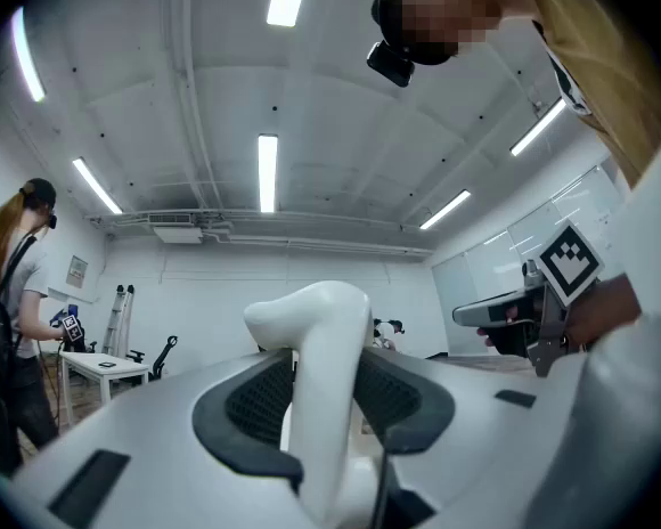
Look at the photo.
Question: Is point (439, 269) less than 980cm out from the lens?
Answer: yes

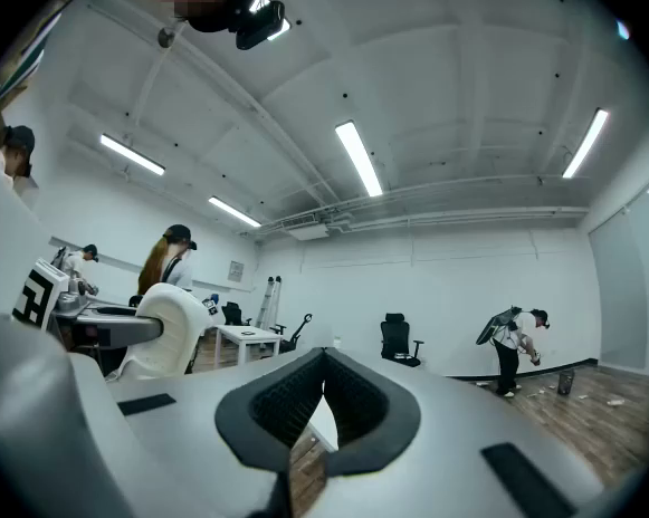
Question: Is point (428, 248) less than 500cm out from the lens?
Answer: yes

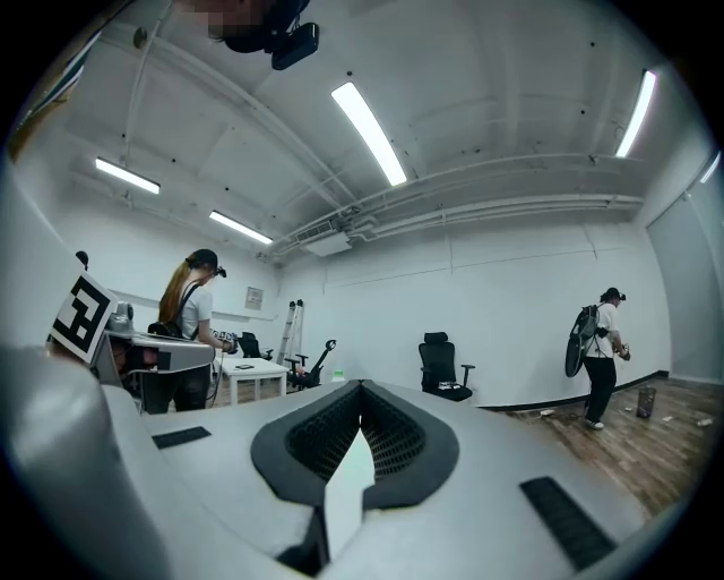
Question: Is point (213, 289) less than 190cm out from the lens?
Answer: no

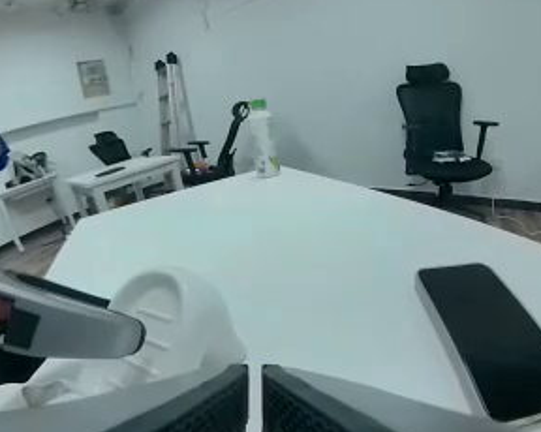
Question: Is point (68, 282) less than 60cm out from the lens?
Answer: yes

